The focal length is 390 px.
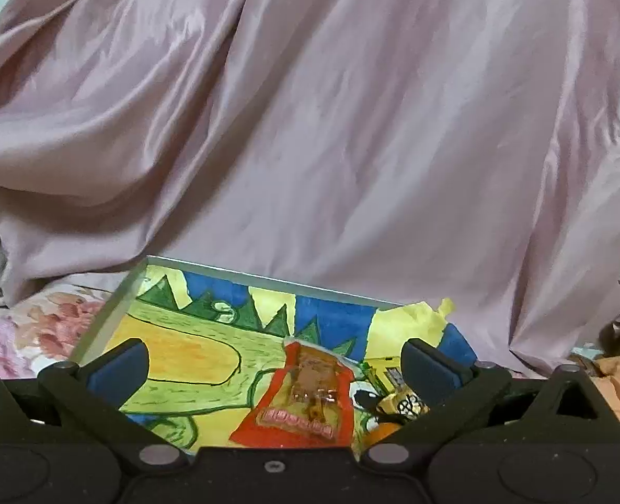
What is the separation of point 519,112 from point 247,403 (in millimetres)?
525

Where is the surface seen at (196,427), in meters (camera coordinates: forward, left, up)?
(0.248, 0.078, -0.125)

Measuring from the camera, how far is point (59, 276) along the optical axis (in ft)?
1.269

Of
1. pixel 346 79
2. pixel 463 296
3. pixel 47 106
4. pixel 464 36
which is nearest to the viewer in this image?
pixel 47 106

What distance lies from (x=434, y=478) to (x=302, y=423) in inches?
9.24

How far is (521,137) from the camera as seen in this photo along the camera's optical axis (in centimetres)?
51.3

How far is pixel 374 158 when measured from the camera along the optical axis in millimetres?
521

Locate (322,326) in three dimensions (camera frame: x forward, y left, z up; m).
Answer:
(0.439, -0.015, -0.085)

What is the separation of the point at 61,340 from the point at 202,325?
141 millimetres

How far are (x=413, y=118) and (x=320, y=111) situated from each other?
13.5 centimetres

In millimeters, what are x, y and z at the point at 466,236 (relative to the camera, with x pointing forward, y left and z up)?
(578, -246, 24)

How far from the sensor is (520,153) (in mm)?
525

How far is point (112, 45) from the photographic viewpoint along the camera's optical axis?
39.5 centimetres

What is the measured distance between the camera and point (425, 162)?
50.7 cm

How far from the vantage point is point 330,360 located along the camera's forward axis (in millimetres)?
340

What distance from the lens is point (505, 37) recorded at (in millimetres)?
434

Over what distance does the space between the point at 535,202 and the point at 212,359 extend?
23.19 inches

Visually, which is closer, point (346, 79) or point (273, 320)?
point (273, 320)

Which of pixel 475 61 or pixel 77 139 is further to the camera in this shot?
pixel 475 61

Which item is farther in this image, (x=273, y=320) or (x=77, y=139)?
(x=273, y=320)

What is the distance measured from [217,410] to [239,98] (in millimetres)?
337

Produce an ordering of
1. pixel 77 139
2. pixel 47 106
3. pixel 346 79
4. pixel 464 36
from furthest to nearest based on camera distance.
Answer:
pixel 346 79 → pixel 464 36 → pixel 47 106 → pixel 77 139

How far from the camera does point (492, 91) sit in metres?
0.469
